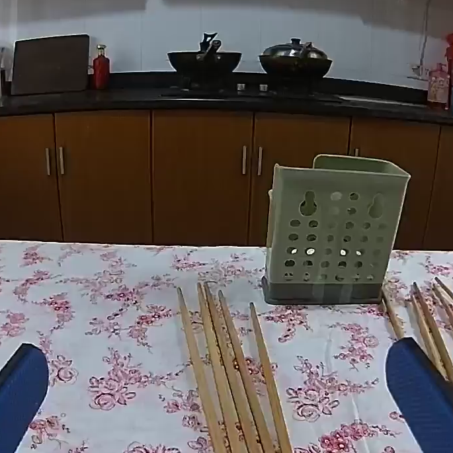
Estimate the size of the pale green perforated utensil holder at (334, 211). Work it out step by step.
True span ≈ 15.4 cm
Edges: (330, 303), (342, 155)
Span in pixels = √((342 − 330)² + (303 − 155)²) = 148 px
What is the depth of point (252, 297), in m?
0.422
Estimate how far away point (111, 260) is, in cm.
47.5
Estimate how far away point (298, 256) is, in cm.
39.0
